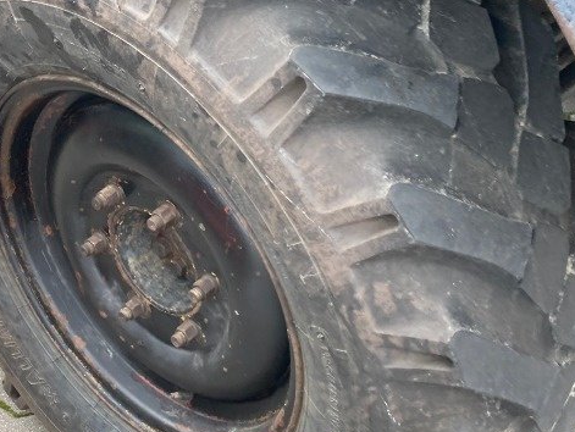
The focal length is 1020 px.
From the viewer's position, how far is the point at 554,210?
4.63 ft

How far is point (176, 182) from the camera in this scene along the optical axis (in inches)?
67.3

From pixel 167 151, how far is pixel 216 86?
0.43 metres

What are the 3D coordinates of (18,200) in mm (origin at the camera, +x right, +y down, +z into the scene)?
(-526, -30, 1986)

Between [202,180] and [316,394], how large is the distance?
41 centimetres

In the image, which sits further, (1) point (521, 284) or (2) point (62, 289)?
(2) point (62, 289)

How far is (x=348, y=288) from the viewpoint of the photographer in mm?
1301

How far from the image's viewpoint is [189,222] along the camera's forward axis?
5.72 ft

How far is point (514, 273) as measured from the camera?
132 cm

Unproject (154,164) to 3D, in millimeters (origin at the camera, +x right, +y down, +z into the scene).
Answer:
(-225, -88, 1717)

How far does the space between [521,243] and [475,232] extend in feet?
0.26

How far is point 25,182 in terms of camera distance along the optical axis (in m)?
1.98

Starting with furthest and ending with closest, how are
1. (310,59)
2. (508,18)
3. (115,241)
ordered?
(115,241) > (508,18) > (310,59)

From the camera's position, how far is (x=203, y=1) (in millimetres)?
1295

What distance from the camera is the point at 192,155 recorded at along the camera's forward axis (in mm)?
1427

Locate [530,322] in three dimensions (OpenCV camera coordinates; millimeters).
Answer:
(320, 140, 1369)

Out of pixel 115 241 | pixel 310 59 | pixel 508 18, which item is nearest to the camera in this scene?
pixel 310 59

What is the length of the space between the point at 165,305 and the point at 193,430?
245mm

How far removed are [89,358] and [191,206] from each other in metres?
0.49

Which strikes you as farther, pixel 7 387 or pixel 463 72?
pixel 7 387

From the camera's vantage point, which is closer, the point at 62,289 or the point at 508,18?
the point at 508,18

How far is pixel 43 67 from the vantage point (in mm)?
1578

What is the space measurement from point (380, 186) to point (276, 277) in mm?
233
